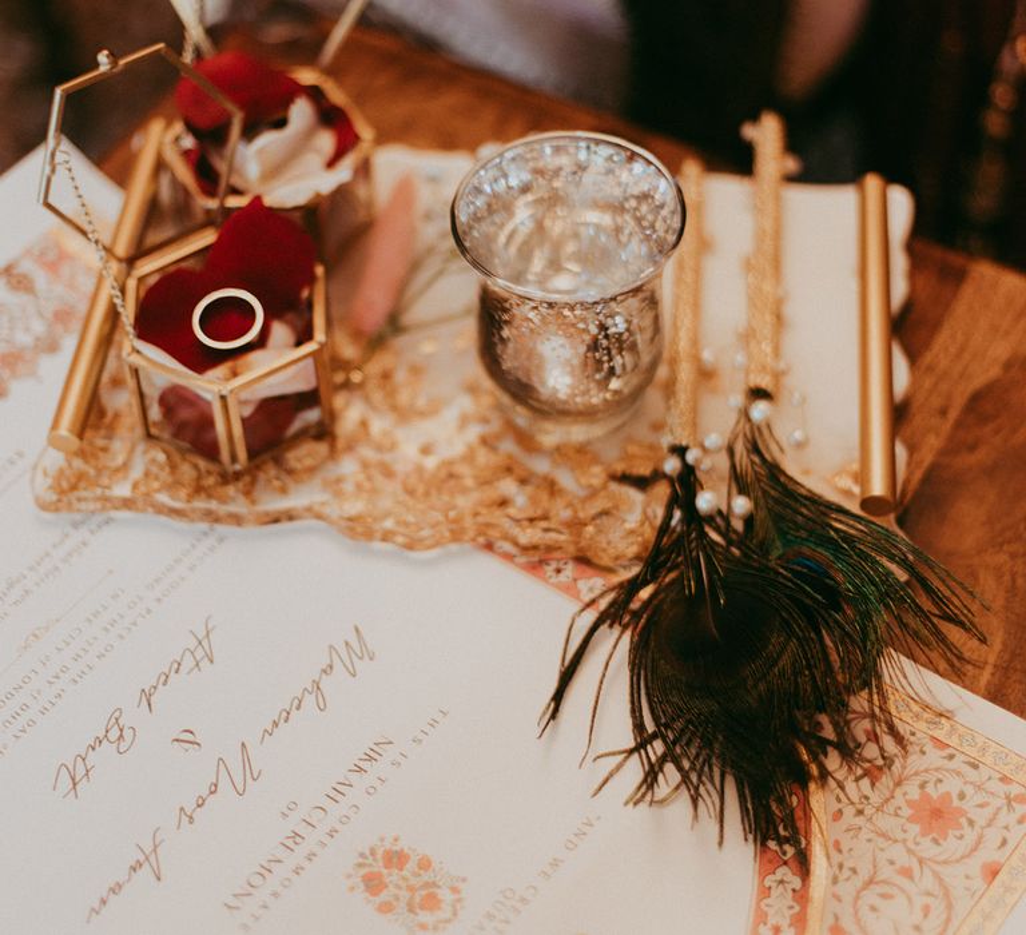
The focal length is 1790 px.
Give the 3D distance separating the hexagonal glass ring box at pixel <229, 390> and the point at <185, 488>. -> 0.050 m.
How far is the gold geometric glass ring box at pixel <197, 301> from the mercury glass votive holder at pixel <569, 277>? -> 0.104 m.
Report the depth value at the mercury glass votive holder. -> 0.503 m.
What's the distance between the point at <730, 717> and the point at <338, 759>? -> 0.101 m.
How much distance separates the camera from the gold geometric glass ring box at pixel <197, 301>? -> 0.478 m.
